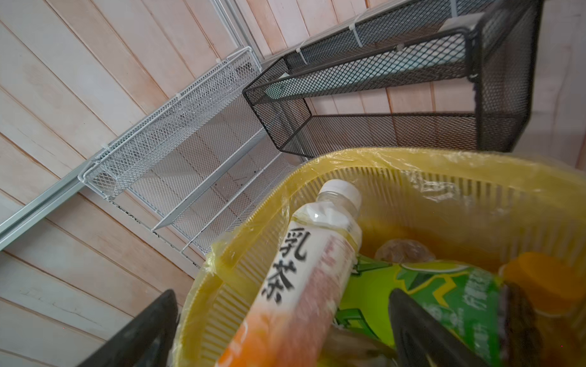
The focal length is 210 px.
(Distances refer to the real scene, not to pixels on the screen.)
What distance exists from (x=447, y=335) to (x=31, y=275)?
0.620 meters

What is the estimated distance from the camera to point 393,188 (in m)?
0.221

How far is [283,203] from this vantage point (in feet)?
0.819

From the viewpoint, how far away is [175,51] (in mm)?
418

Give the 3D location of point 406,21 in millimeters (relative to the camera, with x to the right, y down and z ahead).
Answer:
(119, -160, 228)

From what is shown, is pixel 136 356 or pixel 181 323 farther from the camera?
pixel 181 323

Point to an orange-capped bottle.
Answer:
(546,282)

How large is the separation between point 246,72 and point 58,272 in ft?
1.710

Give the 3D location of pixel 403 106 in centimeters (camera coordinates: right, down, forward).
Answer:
(17.5, -11.6, 34.9)

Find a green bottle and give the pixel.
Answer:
[437, 296]

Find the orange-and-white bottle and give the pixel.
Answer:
[305,273]

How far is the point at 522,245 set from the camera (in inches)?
6.00

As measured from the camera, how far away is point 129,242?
448 millimetres

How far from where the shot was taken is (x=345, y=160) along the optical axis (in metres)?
0.239

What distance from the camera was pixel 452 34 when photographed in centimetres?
12.6

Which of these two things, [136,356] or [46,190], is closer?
[136,356]

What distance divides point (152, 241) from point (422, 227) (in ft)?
1.716

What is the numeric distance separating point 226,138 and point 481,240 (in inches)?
18.77

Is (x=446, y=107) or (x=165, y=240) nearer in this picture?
(x=446, y=107)

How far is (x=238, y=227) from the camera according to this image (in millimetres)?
231
